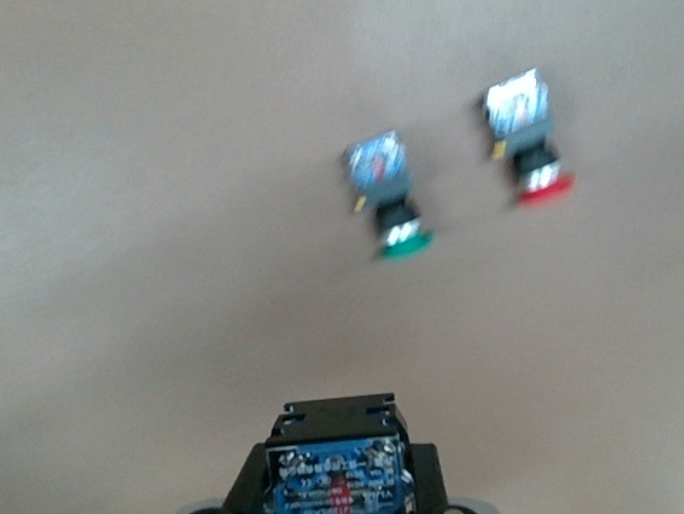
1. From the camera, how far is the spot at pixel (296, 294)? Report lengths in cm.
41 cm.
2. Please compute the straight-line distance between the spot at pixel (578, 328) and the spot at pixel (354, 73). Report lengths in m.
0.24 m.
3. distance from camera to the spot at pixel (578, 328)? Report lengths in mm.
396 mm.
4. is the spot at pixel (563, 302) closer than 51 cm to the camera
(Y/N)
Y.
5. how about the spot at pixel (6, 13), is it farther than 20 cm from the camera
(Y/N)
Y.
